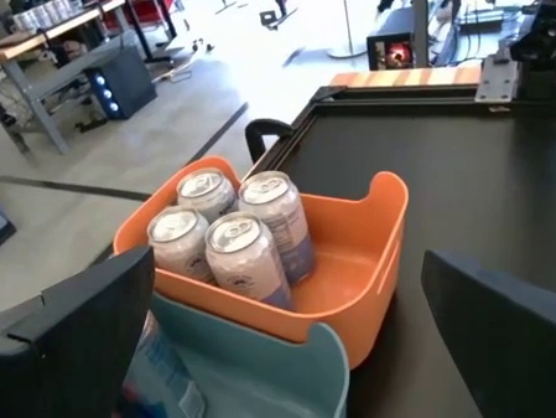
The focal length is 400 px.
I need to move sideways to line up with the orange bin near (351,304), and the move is 6.2 centimeters to the right.
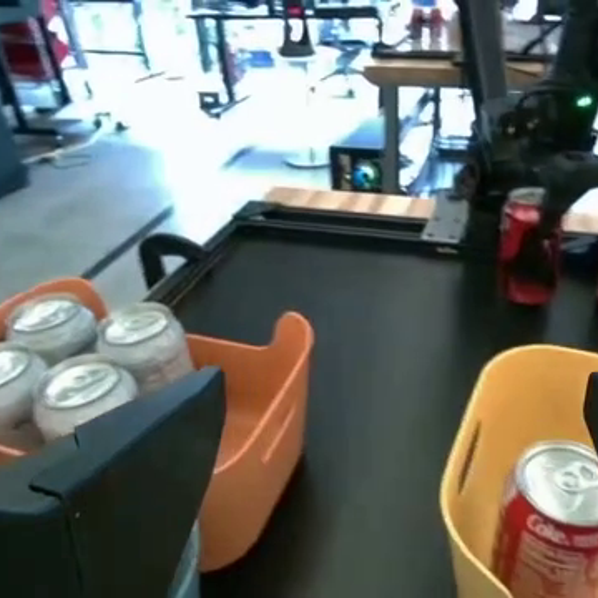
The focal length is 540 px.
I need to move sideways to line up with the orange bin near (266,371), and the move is 9.5 centimeters to the left.
